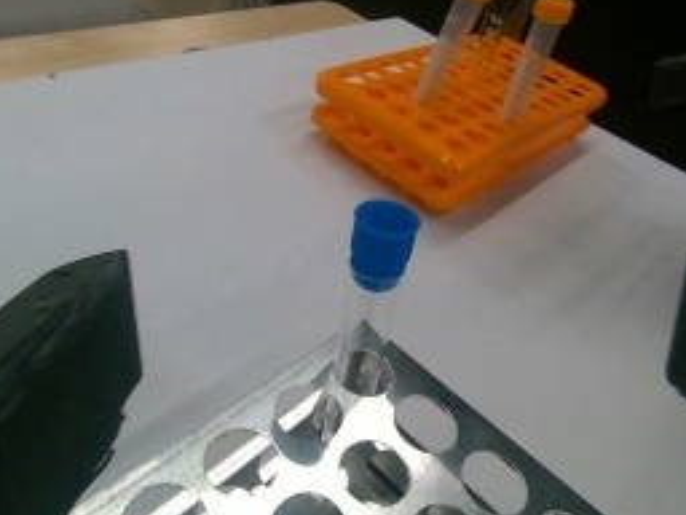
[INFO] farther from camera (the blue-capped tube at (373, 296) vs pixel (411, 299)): pixel (411, 299)
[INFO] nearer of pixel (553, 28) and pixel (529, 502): pixel (529, 502)
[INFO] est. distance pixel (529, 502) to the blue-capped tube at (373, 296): 6.9 cm
